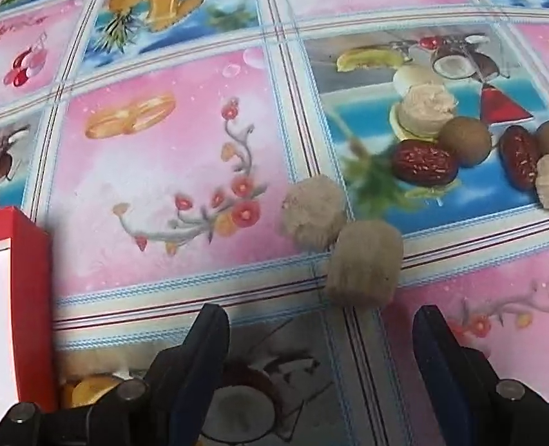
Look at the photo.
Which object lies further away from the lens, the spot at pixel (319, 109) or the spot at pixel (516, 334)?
Comparing the spot at pixel (319, 109) with the spot at pixel (516, 334), the object at greater depth is the spot at pixel (319, 109).
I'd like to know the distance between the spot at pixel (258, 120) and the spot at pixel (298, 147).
From the spot at pixel (258, 120) to the spot at pixel (298, 147) it is 2.6 cm.
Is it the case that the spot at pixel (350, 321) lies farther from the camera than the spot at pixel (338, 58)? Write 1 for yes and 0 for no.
0
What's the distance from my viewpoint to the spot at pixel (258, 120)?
The spot at pixel (258, 120) lies at roughly 18.6 cm from the camera.
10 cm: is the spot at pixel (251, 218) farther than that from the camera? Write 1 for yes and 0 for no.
1
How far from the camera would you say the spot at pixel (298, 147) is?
The camera sees the spot at pixel (298, 147) at a depth of 17.6 cm.
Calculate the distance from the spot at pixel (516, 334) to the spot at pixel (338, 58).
distance from the spot at pixel (516, 334) to the spot at pixel (338, 58) is roughly 16.1 cm
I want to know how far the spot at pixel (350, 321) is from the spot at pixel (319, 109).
Measured in 3D, the distance from the spot at pixel (350, 321) to the spot at pixel (319, 109) is 10.2 cm.
